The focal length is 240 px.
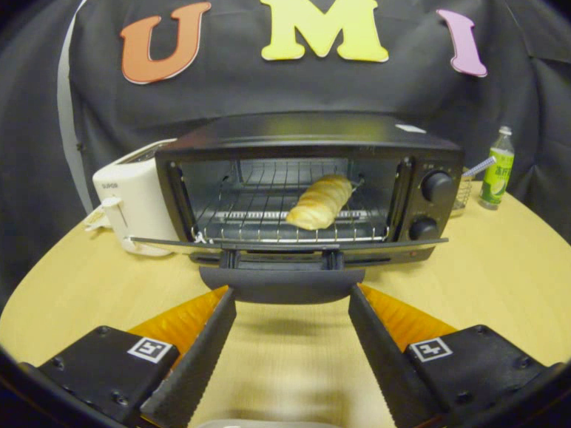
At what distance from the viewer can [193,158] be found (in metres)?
0.22

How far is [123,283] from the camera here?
0.905 feet

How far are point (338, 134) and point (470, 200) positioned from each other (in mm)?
407

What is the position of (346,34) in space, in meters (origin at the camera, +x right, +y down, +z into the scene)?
(0.158, -0.548, 0.455)

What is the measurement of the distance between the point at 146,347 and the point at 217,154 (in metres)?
0.19

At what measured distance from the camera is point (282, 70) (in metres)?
0.51

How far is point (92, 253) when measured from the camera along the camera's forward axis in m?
0.33

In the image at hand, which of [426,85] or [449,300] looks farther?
[426,85]

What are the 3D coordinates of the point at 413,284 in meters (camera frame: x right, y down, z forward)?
(0.155, 0.101, 0.254)

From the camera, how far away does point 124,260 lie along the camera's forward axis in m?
0.32

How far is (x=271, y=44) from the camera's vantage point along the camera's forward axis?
0.48 metres

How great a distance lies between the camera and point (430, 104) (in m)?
0.52

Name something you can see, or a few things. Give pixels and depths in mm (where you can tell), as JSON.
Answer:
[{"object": "toaster oven", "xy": [308, 183]}, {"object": "door", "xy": [288, 244]}, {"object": "white toaster", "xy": [134, 197], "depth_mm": 269}, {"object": "smooth wooden table", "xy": [517, 282]}, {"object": "wire rack", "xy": [258, 213]}, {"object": "green bottle", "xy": [497, 172], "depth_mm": 345}]

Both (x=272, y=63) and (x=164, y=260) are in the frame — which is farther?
(x=272, y=63)

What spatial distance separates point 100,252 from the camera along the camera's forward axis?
338 millimetres

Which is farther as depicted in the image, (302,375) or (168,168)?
(168,168)

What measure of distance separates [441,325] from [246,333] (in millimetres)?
192

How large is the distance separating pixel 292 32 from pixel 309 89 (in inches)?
8.09
